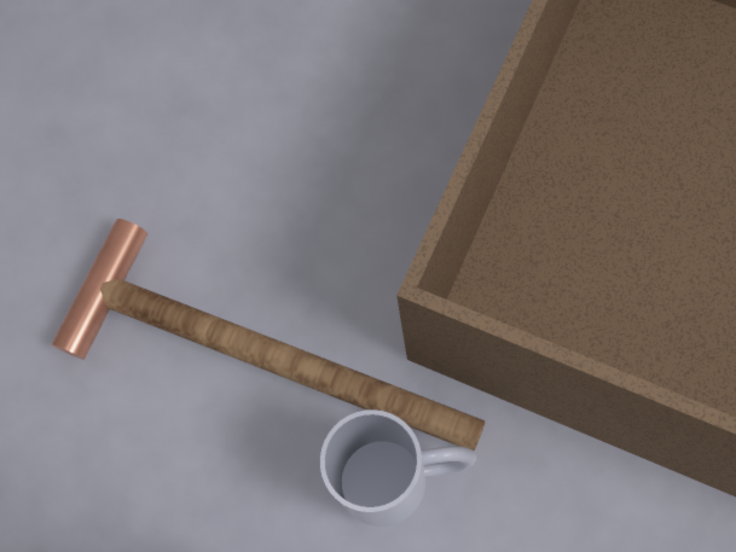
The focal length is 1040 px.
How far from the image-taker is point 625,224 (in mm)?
817

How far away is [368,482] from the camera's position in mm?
768

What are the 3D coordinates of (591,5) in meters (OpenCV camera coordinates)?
(0.191, -0.232, 0.880)

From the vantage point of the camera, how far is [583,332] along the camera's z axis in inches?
31.19

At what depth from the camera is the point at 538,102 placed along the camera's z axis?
856mm

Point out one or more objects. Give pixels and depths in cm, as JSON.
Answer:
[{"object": "mug", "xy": [383, 466], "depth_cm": 77.1}, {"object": "hammer", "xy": [239, 343], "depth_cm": 78.7}]

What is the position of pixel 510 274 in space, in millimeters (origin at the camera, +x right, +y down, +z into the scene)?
(112, -1, 811)

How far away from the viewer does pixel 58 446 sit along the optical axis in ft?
2.620

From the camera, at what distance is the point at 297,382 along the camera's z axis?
2.575 feet

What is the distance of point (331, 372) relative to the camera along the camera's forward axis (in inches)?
30.48

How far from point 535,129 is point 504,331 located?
27.6 cm

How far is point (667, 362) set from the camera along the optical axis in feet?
2.559

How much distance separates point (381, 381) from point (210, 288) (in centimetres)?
16.0
